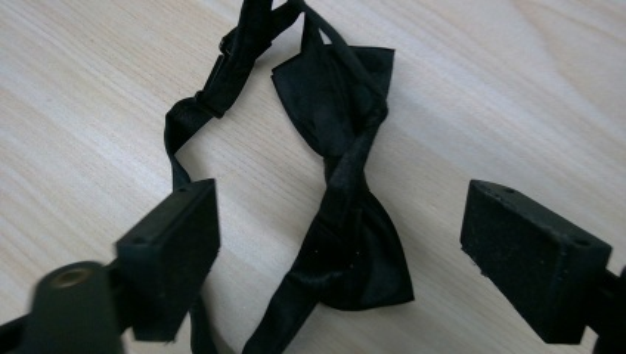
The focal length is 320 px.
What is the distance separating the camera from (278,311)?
130mm

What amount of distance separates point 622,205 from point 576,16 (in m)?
0.076

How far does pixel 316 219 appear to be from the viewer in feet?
0.406

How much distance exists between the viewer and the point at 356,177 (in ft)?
0.375

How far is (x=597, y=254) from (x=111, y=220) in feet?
0.544

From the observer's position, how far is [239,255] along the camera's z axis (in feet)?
0.453

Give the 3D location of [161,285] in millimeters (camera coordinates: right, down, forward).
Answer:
(-30, 21, 63)

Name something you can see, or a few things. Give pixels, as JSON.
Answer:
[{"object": "bow tie", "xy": [347, 221]}]

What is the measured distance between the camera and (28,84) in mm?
148

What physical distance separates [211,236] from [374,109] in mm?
77

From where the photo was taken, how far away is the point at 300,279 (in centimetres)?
12.5

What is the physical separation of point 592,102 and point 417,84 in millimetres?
68

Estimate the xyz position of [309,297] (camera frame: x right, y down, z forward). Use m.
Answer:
(-0.001, 0.048, 0.127)

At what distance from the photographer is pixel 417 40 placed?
0.132 m

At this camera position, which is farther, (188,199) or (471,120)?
(471,120)

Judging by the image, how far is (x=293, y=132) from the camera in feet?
0.451

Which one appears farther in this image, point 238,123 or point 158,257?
point 238,123

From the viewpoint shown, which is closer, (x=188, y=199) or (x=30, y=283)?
(x=188, y=199)
